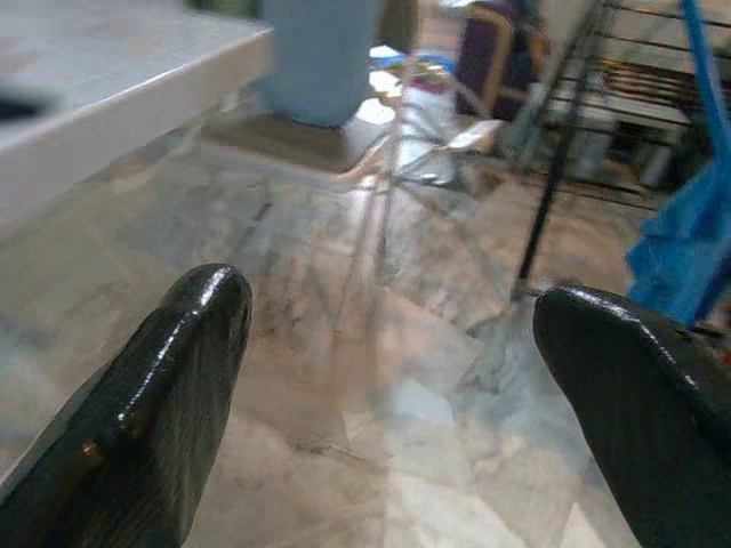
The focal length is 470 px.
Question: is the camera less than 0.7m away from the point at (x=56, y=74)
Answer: yes

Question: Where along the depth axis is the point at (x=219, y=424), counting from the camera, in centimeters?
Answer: Somewhere near 8.9cm.

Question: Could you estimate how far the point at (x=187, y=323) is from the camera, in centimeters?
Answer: It's about 7.4cm away.

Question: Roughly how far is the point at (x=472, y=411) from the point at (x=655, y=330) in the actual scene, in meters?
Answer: approx 1.026m

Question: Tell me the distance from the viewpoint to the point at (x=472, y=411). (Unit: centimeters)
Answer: Close to 104.1cm.

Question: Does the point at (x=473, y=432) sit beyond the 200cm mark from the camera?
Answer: no

